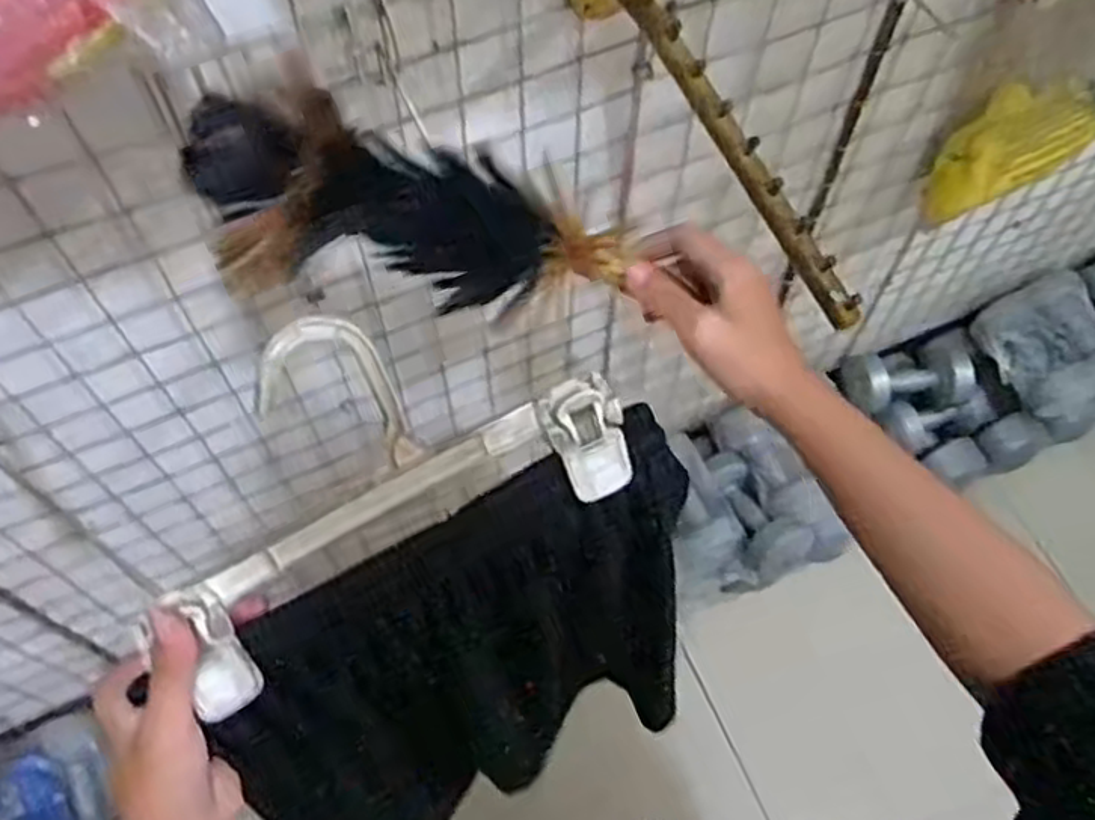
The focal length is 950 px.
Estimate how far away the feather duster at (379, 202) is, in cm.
45.1
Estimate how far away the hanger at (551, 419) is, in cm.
44.7
